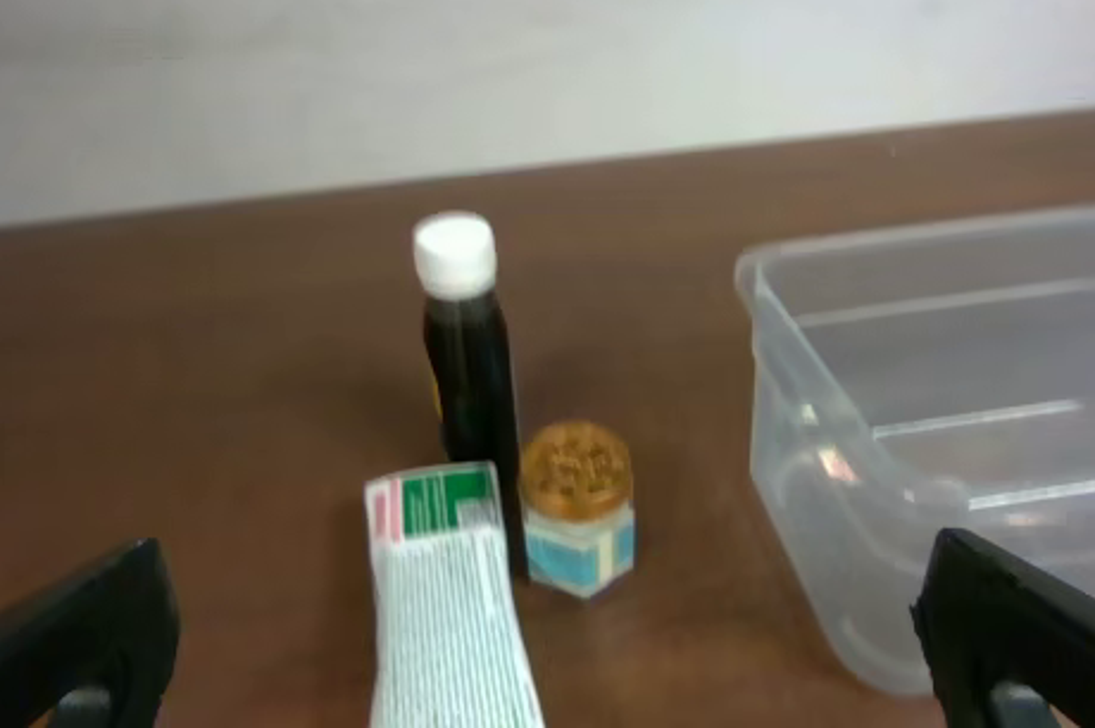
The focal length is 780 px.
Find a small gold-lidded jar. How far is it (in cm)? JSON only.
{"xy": [577, 457], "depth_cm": 27.1}
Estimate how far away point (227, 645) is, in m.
0.27
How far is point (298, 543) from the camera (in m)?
0.31
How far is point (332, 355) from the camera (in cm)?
42.0
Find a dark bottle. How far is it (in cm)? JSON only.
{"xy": [453, 262], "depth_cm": 28.0}
